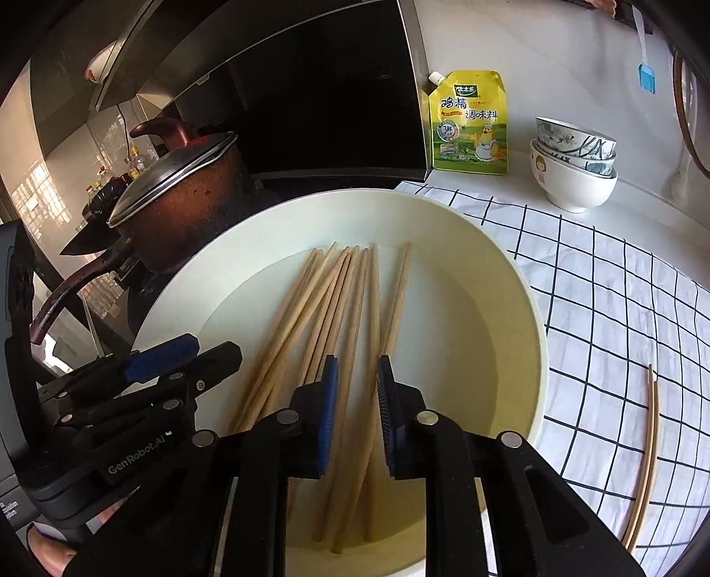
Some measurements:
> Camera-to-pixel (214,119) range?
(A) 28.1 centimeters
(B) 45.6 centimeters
B
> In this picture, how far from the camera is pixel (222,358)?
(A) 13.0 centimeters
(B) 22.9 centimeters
A
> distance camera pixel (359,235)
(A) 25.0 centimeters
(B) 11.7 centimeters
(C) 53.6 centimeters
A
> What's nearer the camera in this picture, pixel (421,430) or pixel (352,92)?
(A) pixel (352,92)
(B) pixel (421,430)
B
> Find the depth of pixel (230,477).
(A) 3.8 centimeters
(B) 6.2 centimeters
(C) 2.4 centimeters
B
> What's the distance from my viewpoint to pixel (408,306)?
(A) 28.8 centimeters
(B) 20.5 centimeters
B
